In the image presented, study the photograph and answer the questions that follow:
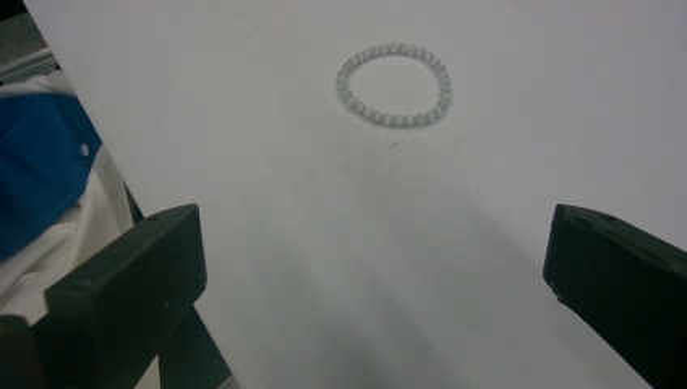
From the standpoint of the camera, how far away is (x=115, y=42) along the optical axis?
0.22 meters

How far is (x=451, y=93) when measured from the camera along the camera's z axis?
0.655ft

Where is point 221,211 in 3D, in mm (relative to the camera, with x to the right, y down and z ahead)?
(-57, 8, 165)

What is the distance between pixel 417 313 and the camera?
143 millimetres

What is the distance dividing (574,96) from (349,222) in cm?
15.0

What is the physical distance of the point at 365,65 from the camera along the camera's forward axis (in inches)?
8.32

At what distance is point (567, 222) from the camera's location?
0.08m

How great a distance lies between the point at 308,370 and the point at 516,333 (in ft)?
0.27

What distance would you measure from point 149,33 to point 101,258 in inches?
8.55

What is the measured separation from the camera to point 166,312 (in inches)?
2.92

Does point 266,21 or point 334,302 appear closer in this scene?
point 334,302

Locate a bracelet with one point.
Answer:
(392, 120)

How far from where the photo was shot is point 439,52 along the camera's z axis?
217mm

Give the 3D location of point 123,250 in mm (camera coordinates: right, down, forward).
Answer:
(-42, 11, 67)

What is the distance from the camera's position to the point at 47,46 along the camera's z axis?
246 mm

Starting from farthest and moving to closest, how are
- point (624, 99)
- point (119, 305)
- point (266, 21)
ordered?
point (266, 21), point (624, 99), point (119, 305)

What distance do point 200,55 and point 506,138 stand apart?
0.19m

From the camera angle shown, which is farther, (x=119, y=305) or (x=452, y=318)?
(x=452, y=318)
